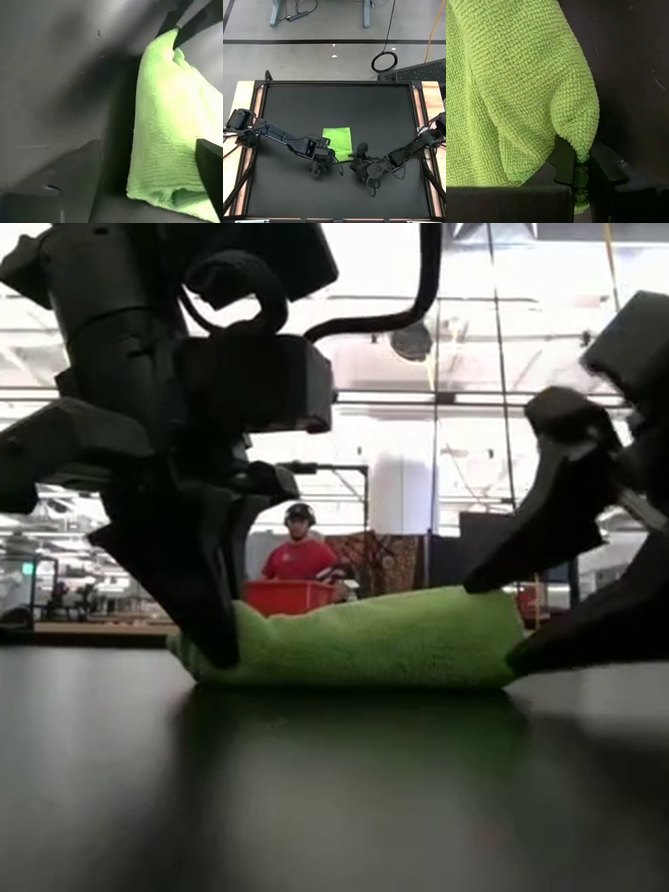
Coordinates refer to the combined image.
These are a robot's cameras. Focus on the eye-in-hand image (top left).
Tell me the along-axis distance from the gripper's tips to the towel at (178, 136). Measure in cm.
0.5
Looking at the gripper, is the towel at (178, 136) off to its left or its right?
right
